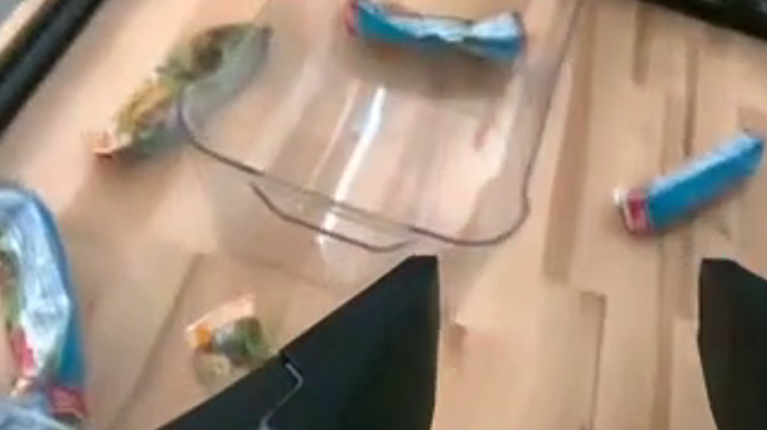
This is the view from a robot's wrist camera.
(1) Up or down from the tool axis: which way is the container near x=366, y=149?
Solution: down
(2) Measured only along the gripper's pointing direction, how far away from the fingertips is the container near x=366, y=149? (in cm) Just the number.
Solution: 36.4
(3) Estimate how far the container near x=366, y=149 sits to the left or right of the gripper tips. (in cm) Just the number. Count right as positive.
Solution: -9.5
